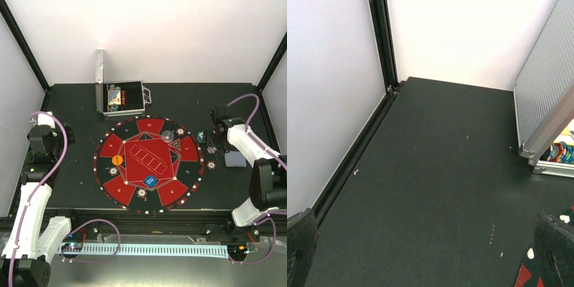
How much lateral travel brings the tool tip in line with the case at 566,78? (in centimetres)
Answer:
Right by 18 centimeters
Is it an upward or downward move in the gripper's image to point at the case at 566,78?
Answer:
Up
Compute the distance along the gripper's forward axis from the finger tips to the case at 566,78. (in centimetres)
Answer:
23 centimeters
